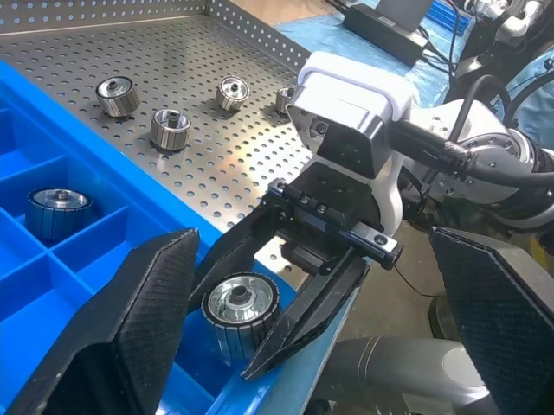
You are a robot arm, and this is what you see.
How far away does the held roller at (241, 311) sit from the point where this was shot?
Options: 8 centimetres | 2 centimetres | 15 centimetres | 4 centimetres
15 centimetres

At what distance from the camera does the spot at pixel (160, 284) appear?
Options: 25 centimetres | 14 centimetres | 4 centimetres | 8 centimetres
8 centimetres

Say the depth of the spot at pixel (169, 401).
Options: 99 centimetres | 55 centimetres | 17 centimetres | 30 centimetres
17 centimetres

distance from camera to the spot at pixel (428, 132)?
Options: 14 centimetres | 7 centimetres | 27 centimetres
14 centimetres

